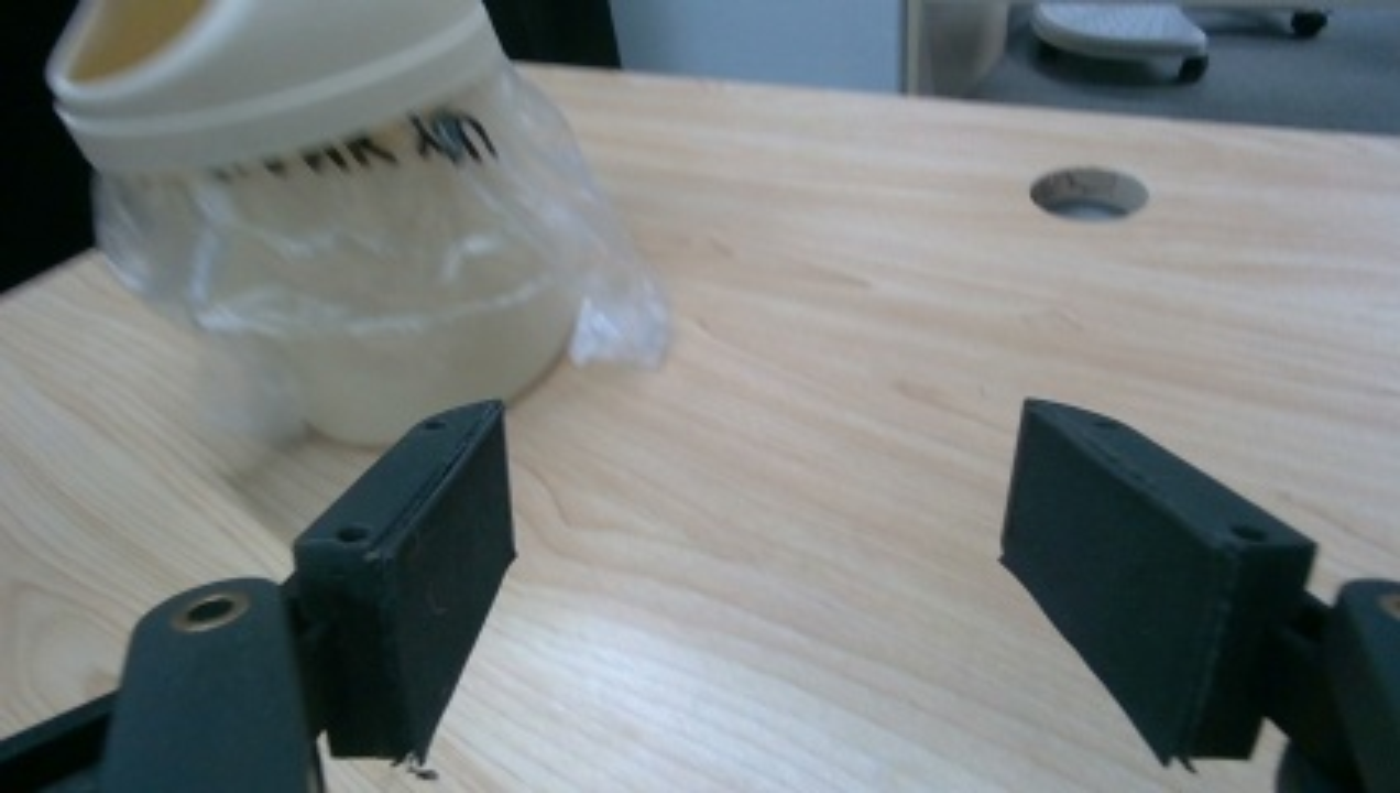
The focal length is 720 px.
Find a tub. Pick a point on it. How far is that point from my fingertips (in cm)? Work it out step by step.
Where the fingertips would meet: at (755, 437), depth ≈ 11.2 cm
Tub: at (331, 213), depth ≈ 21.2 cm
Ahead = object depth - fingertip depth = 21.2 - 11.2 = 10.0 cm
Right of the fingertips ≈ -11.8 cm
Down from the fingertips ≈ -6.1 cm
Straight-line distance = √(ahead² + right² + down²) = √(10.0² + (-11.8)² + (-6.1)²) = 16.6 cm
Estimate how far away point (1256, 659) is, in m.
0.068
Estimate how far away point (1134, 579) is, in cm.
7.7
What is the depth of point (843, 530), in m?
0.222
